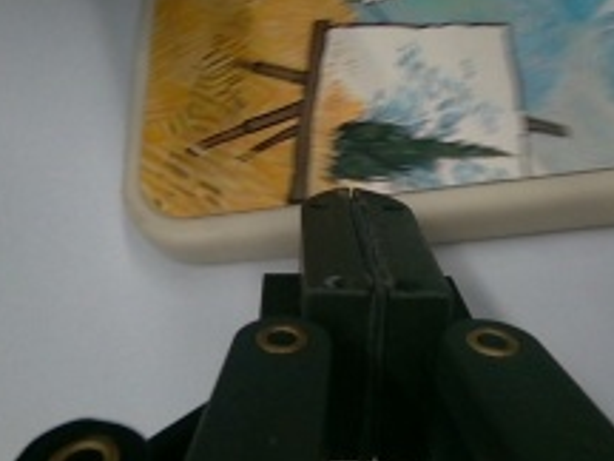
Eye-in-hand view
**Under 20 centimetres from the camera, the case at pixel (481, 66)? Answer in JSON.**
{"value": true}

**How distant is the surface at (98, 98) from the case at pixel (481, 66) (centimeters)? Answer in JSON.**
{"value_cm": 9.1}

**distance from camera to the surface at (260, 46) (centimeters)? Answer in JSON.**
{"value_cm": 13.1}

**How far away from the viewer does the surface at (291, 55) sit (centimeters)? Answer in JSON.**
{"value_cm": 12.8}

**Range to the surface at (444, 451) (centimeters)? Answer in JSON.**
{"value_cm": 6.9}

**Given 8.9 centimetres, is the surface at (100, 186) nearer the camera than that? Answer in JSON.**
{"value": false}

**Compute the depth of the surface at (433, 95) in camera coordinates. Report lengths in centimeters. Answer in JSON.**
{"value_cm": 12.0}

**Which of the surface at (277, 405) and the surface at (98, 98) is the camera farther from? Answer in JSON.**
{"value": "surface at (98, 98)"}

